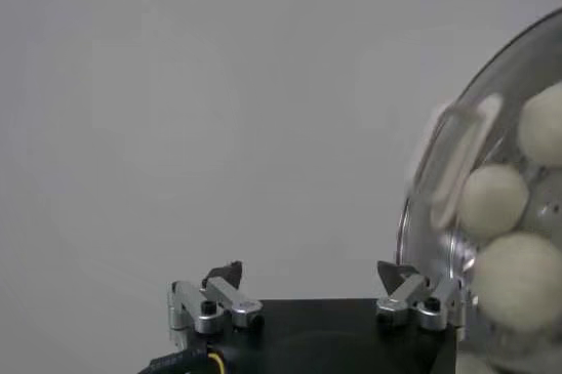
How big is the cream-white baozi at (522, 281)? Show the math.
Real size ≈ 7.6 cm
Opposite edges: (487, 317), (556, 248)
Apparent size = sqrt((556 - 487)^2 + (317 - 248)^2) = 98 px
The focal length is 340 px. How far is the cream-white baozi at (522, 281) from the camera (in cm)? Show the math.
Distance from the camera = focal length * real size / apparent size = 340 * 7.6 / 98 = 26.4 cm
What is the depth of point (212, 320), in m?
0.152
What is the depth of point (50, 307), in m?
0.612
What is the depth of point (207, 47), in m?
0.577
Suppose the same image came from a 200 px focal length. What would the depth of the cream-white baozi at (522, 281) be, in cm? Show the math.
Distance from the camera = focal length * real size / apparent size = 200 * 7.6 / 98 = 15.5 cm
